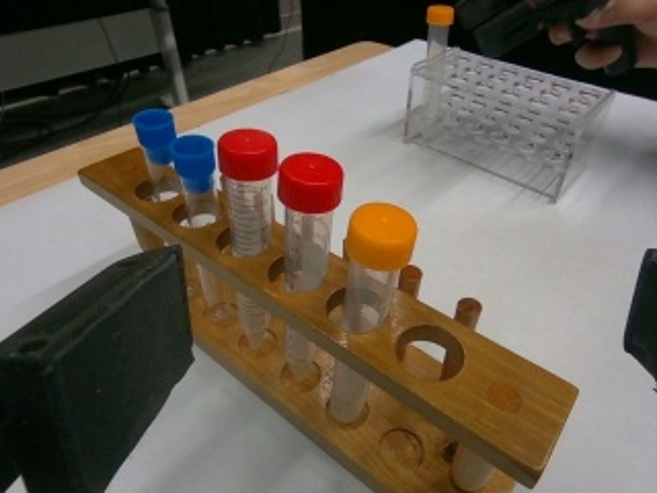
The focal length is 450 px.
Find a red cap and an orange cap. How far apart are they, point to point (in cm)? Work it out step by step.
Red cap: at (308, 173), depth ≈ 14.2 cm
Orange cap: at (382, 226), depth ≈ 13.3 cm
Difference across the image ≈ 2.9 cm
Depth difference = 14.2 - 13.3 = 0.9 cm
Straight-line distance = √(difference across the image² + depth difference²) = √(2.9² + 0.9²) = 3.0 cm
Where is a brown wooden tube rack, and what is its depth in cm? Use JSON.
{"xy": [481, 399], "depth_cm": 13.5}
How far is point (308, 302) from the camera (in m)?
0.161
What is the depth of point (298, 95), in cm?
51.1
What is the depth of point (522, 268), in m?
0.306
